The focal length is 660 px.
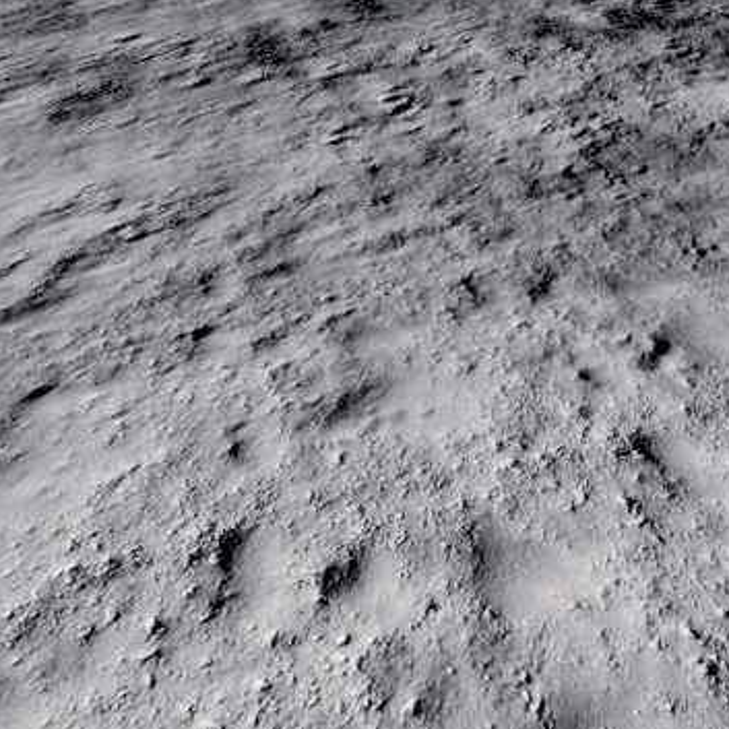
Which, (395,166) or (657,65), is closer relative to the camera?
(395,166)

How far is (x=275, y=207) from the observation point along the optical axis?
1335cm

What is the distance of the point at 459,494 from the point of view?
20.6 ft

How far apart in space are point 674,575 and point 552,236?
743 centimetres

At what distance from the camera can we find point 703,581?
210 inches

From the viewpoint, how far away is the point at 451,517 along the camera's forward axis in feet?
19.8

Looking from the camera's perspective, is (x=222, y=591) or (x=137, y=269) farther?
(x=137, y=269)

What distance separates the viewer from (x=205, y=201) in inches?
543

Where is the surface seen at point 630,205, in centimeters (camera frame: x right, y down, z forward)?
(516, -313, 1282)

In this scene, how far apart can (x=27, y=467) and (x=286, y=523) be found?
2.97 m

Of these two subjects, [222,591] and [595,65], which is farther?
[595,65]

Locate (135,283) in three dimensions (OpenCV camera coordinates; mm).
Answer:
(-3805, -1357, 10740)

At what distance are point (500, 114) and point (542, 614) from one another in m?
16.0

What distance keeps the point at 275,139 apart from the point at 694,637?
50.6 feet

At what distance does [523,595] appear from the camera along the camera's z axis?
5.29m

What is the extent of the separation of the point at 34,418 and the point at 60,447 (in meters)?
0.81

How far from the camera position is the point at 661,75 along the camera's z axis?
2073cm

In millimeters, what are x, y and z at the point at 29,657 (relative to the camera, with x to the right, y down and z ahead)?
(-2486, 2154, 4999)

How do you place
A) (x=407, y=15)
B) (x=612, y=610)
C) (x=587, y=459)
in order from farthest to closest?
(x=407, y=15), (x=587, y=459), (x=612, y=610)

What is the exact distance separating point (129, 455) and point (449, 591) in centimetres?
366

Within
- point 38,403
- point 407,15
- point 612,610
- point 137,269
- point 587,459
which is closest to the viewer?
point 612,610

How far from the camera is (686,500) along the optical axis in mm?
6085

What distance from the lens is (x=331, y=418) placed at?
292 inches
